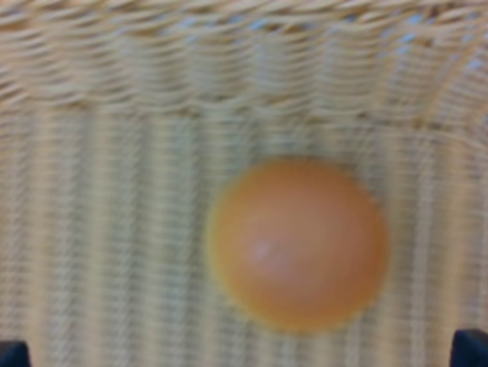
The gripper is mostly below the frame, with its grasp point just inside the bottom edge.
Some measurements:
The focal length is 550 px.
the shallower orange-tan basket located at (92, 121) side-to-side offset from the fingertips: 5.8 cm to the left
remaining stroke from the fingertips to the shallower orange-tan basket: 13.3 cm
Cam-frame fingertip up/down to face the shallower orange-tan basket: Up
